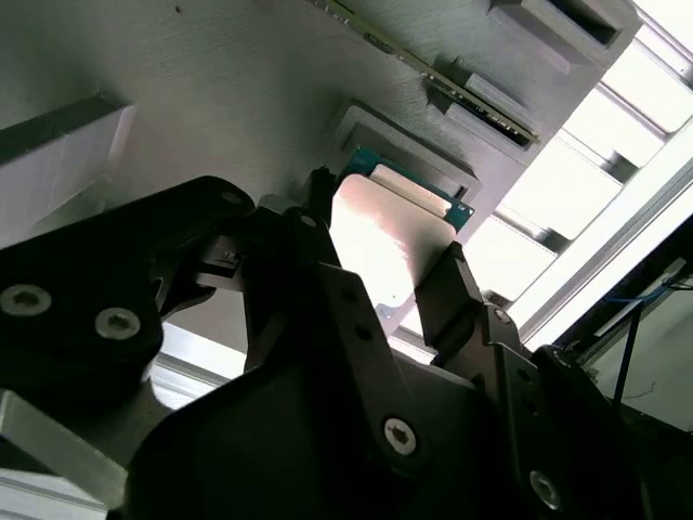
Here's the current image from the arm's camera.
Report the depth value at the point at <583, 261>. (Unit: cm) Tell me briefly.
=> Roughly 19.8 cm.
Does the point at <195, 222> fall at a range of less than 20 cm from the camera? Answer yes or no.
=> yes
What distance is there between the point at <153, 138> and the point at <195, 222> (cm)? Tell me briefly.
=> About 8.7 cm.
